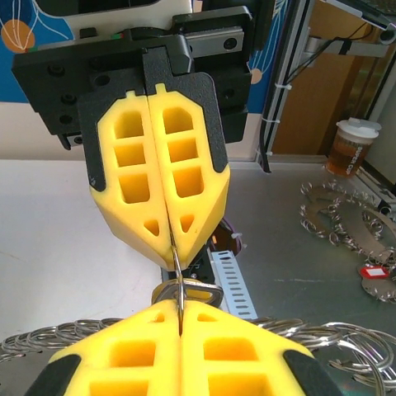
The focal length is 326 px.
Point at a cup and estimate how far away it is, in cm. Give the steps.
Position in the image: (350, 148)
Endpoints: (344, 176), (360, 120)
Span in pixels = sqrt((360 - 344)**2 + (176 - 120)**2) = 58 px
Physical span ~ 14.1 cm
Distance = focal length * physical span / span in pixels = 326 * 14.1 / 58 = 79.3 cm
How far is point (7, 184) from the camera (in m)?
0.665
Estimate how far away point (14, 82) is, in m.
0.677
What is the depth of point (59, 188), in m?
0.672
